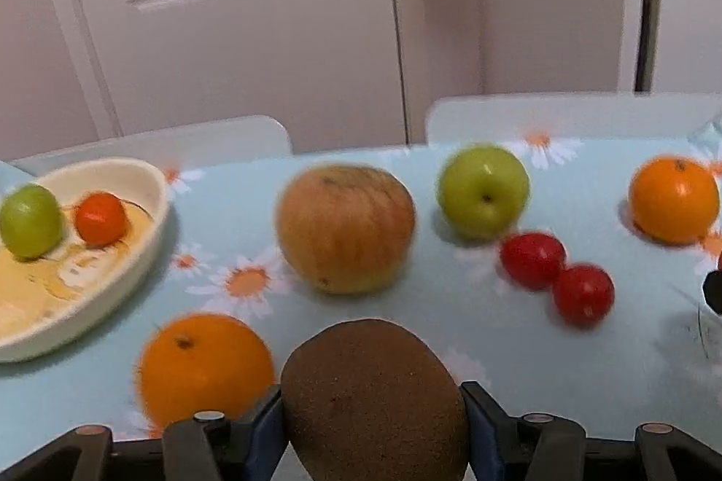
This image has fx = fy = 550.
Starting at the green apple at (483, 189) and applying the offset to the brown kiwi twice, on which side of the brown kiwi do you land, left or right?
Left.
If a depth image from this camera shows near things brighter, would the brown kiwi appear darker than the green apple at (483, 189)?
No.
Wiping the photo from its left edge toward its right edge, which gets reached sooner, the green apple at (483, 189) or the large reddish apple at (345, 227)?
The large reddish apple.
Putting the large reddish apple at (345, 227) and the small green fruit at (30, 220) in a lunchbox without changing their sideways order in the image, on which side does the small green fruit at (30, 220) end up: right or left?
Left.
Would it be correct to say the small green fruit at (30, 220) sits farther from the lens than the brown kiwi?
Yes.
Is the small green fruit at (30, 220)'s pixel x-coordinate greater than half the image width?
No.
